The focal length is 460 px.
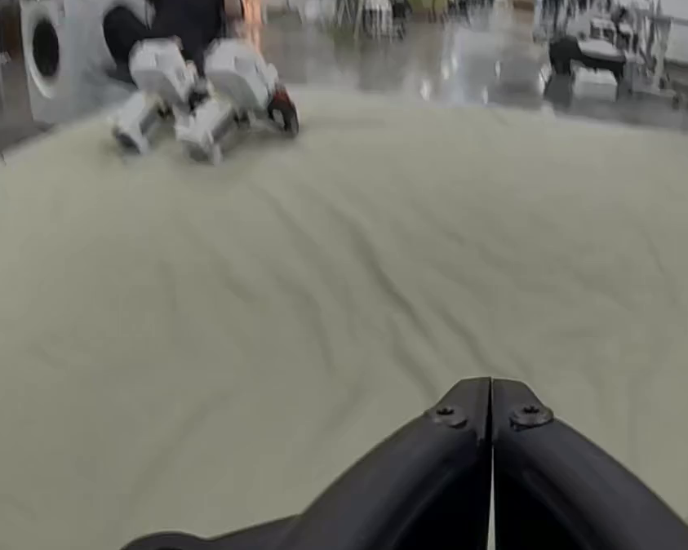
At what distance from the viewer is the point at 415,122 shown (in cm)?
87.4

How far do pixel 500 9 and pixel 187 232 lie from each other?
6.625 meters

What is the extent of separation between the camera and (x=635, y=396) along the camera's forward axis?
0.303 meters

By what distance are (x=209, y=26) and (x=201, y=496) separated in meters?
2.061

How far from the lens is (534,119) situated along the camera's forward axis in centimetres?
89.5

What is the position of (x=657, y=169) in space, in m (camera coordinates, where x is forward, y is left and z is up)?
(0.663, -0.543, 0.174)

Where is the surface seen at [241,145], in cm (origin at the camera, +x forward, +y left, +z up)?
(78.7, 18.5, 21.4)

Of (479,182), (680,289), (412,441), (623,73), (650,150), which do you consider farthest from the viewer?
(623,73)

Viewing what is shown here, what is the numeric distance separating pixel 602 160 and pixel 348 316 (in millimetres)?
572

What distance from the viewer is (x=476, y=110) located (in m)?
0.950

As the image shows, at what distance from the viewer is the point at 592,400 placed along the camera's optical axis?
12.19 inches

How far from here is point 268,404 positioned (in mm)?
339

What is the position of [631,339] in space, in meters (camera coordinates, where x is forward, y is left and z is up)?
(0.352, -0.245, -0.067)

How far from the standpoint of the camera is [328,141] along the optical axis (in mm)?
790

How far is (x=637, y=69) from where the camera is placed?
3.444 m

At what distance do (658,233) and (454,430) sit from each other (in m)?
0.558

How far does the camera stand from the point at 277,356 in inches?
14.91

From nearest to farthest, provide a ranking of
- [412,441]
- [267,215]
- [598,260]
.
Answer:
[412,441] < [598,260] < [267,215]

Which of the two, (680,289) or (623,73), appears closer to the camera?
(680,289)

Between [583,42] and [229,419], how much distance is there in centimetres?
412.0

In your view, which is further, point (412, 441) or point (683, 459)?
point (683, 459)

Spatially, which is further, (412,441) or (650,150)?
(650,150)

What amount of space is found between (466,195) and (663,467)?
0.433 meters
